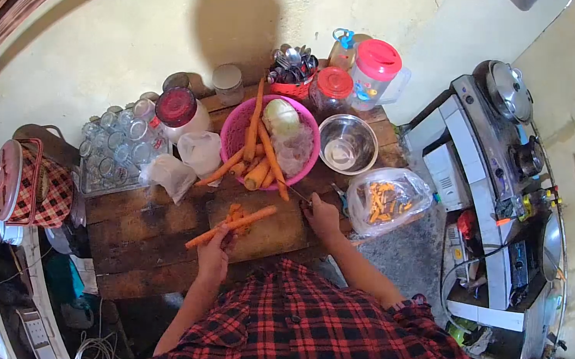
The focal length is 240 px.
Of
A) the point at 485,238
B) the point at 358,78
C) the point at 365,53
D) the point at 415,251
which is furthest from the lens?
the point at 415,251

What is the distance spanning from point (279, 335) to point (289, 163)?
42.5cm

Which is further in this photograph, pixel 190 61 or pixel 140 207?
pixel 140 207

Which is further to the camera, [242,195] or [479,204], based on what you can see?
[479,204]

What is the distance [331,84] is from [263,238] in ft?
1.507

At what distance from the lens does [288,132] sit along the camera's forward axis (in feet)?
2.010

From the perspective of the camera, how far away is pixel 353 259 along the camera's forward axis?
0.491m

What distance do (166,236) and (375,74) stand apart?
0.737 m

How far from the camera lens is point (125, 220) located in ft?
1.986

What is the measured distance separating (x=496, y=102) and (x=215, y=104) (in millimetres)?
1375

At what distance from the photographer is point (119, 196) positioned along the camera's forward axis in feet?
2.085

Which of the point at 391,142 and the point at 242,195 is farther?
the point at 391,142

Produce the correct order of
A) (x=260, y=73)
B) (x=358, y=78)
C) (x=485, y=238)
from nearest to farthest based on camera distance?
(x=358, y=78) → (x=260, y=73) → (x=485, y=238)

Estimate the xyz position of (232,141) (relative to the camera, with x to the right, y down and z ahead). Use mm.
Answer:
(-154, -106, 646)

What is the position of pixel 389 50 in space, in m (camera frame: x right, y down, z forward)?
(0.285, -0.351, 0.543)

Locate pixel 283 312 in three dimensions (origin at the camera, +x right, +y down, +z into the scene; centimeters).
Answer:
(-0.4, 16.1, 25.6)

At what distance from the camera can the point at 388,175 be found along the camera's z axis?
0.637m

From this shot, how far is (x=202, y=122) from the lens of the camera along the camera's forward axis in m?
0.584

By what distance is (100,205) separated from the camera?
0.631 meters

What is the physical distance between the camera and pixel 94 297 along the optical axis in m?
1.011

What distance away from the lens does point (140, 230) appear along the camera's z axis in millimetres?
603

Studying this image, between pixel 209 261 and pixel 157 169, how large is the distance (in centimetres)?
25.7

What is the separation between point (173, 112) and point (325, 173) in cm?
45.8
